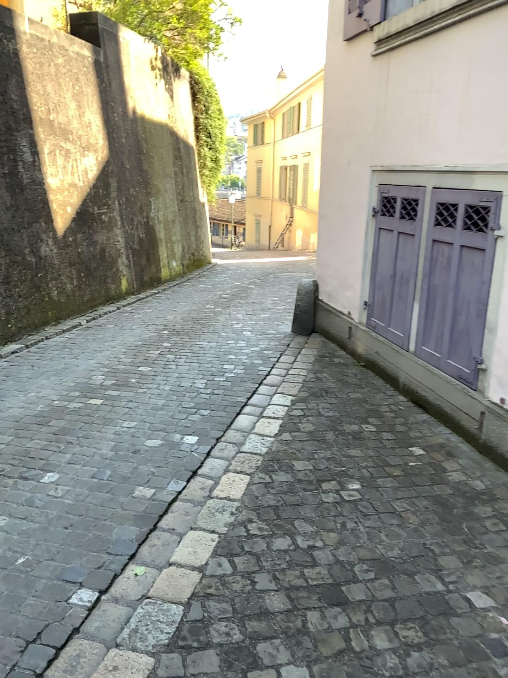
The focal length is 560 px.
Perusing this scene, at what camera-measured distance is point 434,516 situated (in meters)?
2.60

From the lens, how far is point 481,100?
310 cm

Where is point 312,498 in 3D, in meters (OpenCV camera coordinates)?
(0.27, 0.75, 2.63)

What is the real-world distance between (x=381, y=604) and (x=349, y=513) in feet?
1.79

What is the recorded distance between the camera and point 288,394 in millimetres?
3957

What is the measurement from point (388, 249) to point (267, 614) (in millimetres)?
3030

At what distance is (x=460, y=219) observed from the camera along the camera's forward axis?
3.41 metres

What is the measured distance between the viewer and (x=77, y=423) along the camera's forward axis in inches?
135

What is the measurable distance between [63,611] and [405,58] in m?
3.84

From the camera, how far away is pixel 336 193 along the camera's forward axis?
196 inches

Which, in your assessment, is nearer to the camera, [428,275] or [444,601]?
[444,601]

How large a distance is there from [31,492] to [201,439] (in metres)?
0.97

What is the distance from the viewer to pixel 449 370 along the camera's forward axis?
3.58m

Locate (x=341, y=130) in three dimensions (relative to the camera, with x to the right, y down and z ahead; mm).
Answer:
(730, -1753, 4773)

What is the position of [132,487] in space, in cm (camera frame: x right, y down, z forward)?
(-59, 72, 271)

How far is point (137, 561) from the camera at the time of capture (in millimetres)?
2174

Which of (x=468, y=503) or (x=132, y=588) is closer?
(x=132, y=588)

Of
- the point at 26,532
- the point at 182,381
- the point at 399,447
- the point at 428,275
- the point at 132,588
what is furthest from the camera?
the point at 182,381

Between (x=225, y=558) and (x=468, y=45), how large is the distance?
3.01 meters

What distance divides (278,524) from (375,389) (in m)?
1.97

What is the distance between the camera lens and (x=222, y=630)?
181cm

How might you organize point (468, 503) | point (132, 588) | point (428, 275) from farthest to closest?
point (428, 275) → point (468, 503) → point (132, 588)
